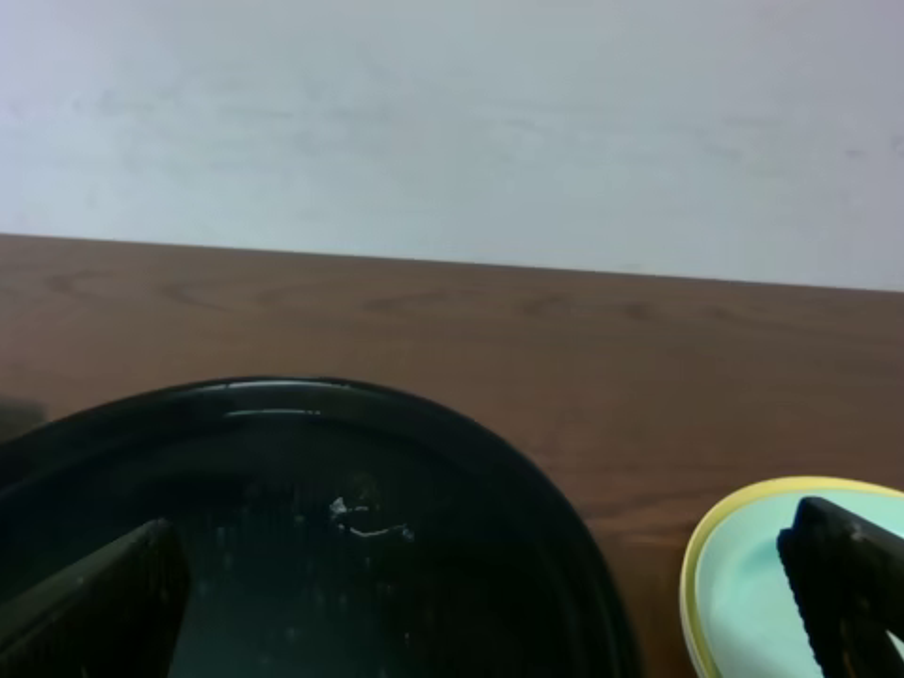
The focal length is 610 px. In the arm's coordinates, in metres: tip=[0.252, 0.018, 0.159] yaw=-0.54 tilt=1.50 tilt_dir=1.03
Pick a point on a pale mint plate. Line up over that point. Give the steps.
Pale mint plate: pixel (748, 614)
Spot straight below the gripper: below the image
Gap right in the image ~ 0.130 m
Gap up in the image ~ 0.114 m
Image right, in the arm's axes = (cos(yaw), sin(yaw)) = (cos(-0.54), sin(-0.54)) = (0.858, -0.514)
Image up, in the arm's axes = (-sin(yaw), cos(yaw)) = (0.514, 0.858)
Move = gap right * image right + gap up * image up = 0.130 * (0.858, -0.514) + 0.114 * (0.514, 0.858) = (0.170, 0.031) m
Goal = tip + move = (0.252, 0.018) + (0.170, 0.031) = (0.422, 0.049) m
Length of the move = sqrt(0.170**2 + 0.031**2) = 0.173 m
Lined up already (within 0.02 m)? 0.173 >= 0.02, so no
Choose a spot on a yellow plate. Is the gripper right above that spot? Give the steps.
Yellow plate: pixel (803, 483)
Spot straight below the gripper: below the image
Gap right in the image ~ 0.176 m
Gap up in the image ~ 0.175 m
Image right, in the arm's axes = (cos(yaw), sin(yaw)) = (cos(-0.54), sin(-0.54)) = (0.858, -0.514)
Image up, in the arm's axes = (-sin(yaw), cos(yaw)) = (0.514, 0.858)
Move = gap right * image right + gap up * image up = 0.176 * (0.858, -0.514) + 0.175 * (0.514, 0.858) = (0.241, 0.060) m
Goal = tip + move = (0.252, 0.018) + (0.241, 0.060) = (0.493, 0.078) m
Length of the move = sqrt(0.241**2 + 0.060**2) = 0.248 m
Lined up (within 0.02 m)? 0.248 >= 0.02, so no
